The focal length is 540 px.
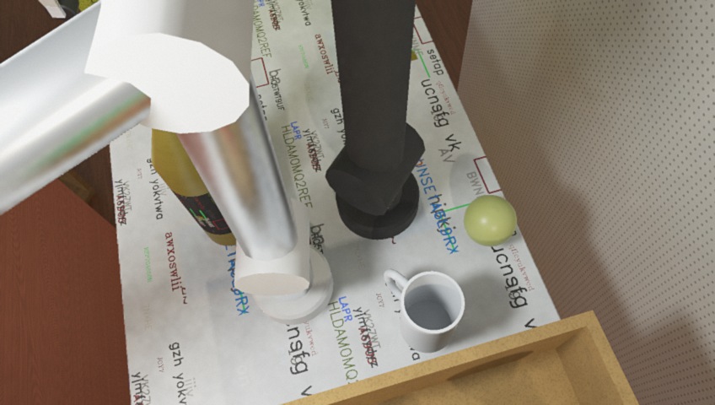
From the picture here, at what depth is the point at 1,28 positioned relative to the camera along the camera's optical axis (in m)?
2.156

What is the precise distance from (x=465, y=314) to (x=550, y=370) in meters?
0.116

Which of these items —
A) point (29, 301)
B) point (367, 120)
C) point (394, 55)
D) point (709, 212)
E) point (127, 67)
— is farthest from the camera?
point (29, 301)

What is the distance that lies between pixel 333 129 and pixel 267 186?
0.406 meters

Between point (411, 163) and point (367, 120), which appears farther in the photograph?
point (411, 163)

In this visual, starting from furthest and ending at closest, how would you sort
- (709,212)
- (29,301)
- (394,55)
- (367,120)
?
(29,301) > (709,212) > (367,120) > (394,55)

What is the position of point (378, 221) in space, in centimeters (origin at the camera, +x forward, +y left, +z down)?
(69.6, -2.7, 2.5)

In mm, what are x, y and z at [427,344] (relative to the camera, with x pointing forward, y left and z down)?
(609, -79, 162)

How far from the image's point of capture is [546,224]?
1.088 m

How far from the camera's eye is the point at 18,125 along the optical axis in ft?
0.830

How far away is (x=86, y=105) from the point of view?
0.851 feet

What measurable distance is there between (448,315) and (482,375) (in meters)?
0.080

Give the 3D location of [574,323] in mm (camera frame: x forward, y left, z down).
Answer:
(540, -219, 122)

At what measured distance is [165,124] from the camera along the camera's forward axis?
294 mm

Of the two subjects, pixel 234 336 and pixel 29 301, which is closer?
pixel 234 336

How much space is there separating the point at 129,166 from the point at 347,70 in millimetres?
480

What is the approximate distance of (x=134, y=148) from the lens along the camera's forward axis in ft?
2.664

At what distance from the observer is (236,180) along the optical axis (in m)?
0.382

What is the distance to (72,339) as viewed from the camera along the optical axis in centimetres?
115.0

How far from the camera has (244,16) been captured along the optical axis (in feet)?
0.904

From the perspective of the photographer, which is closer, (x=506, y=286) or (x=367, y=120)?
(x=367, y=120)

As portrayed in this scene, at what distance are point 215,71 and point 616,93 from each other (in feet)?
2.112

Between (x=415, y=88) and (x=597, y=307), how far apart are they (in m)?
0.522
